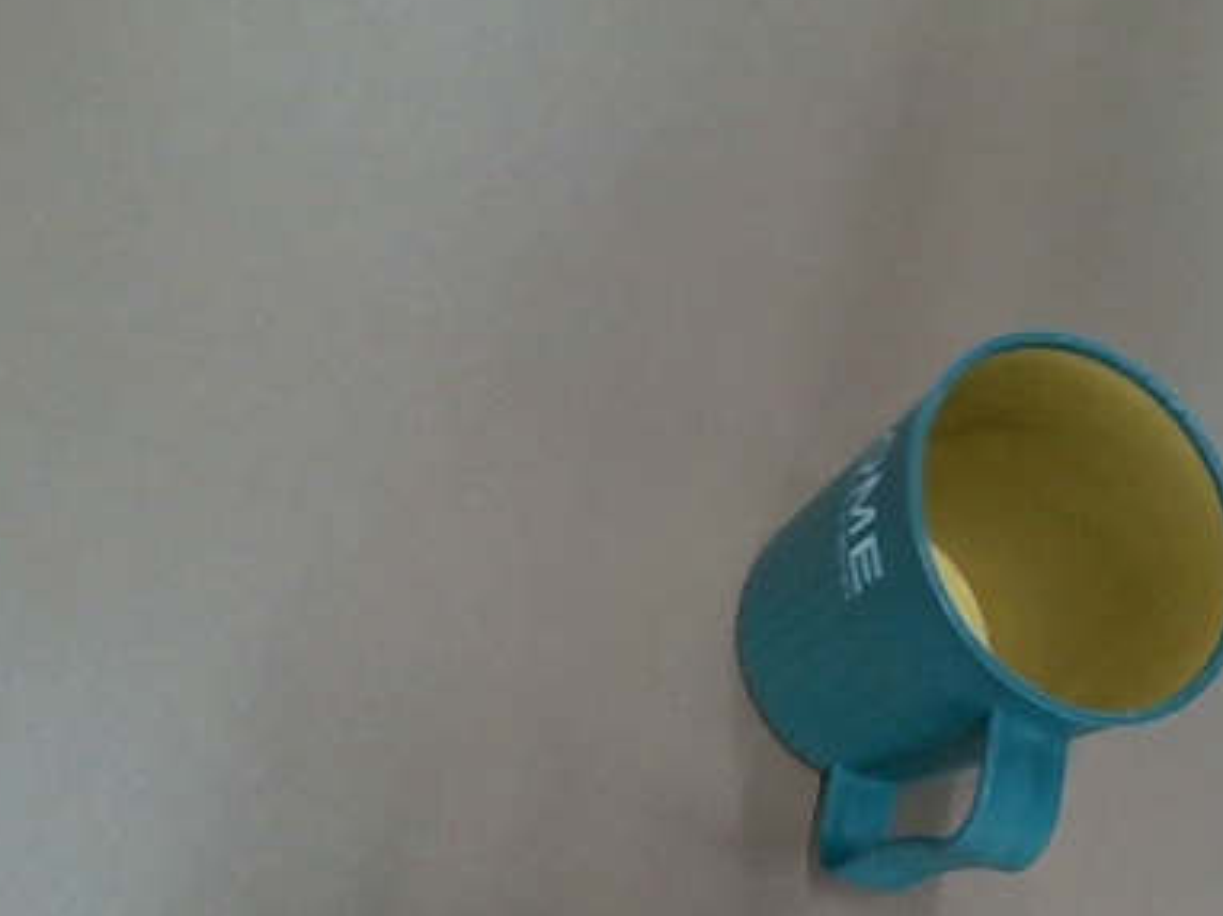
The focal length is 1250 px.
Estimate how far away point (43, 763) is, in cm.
23.8
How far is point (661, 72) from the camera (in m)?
0.35
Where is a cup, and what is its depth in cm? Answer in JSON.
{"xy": [1013, 581], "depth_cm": 30.5}
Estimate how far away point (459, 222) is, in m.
0.31
